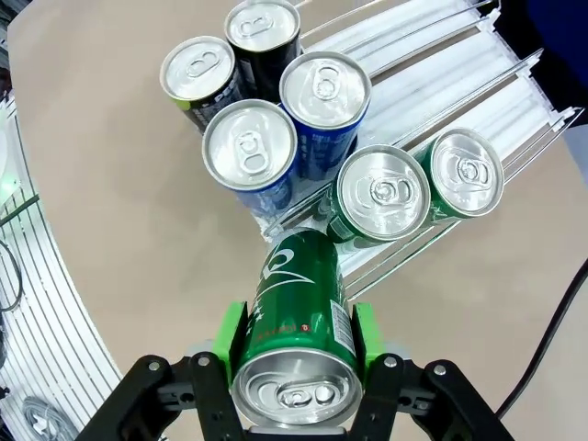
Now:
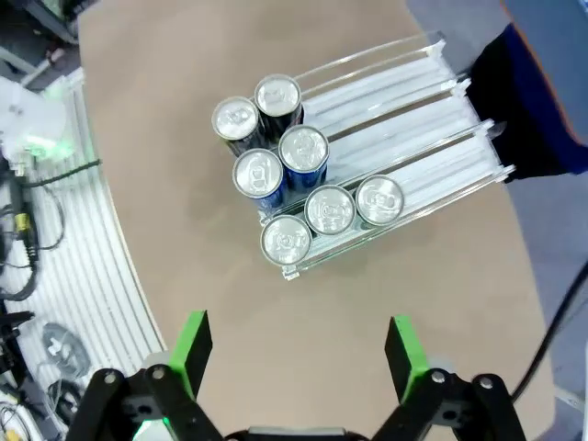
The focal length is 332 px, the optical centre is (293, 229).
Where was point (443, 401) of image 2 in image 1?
on the gripper
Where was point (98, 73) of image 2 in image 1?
[27, 81]
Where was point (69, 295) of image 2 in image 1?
[41, 362]
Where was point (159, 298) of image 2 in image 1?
hidden
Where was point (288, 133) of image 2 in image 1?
[292, 68]
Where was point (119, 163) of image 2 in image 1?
[57, 187]
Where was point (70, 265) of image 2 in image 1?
[35, 325]
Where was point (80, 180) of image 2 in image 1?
[31, 218]
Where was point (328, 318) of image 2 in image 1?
hidden
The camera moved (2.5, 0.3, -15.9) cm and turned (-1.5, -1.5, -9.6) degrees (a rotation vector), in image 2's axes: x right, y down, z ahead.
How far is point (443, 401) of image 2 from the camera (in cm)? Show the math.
Same point in image 1: it moves with the camera, so can't triangulate
Estimated depth ≈ 8.4 cm
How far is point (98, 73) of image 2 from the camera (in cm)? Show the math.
Same point in image 1: (27, 81)
Lens distortion: too large to triangulate
Estimated depth ≈ 49.8 cm
